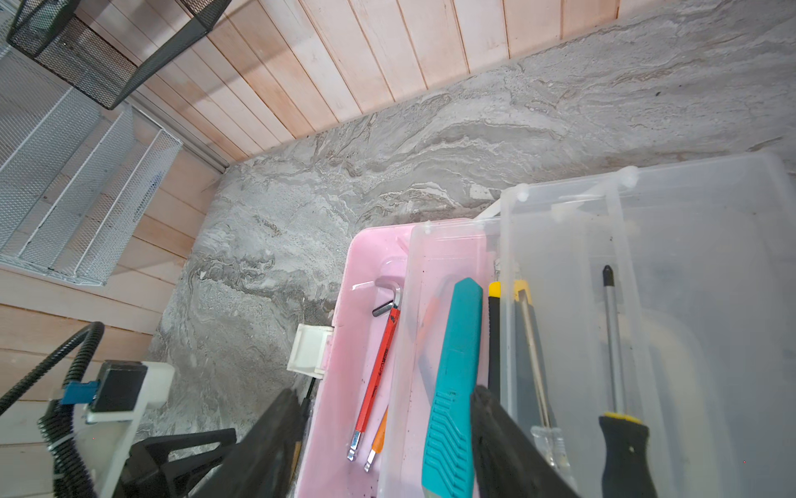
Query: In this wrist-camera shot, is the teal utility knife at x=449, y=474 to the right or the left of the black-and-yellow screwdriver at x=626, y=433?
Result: left
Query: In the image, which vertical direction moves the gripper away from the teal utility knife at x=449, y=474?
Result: up
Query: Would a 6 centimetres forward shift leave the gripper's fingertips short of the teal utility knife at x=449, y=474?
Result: Nope
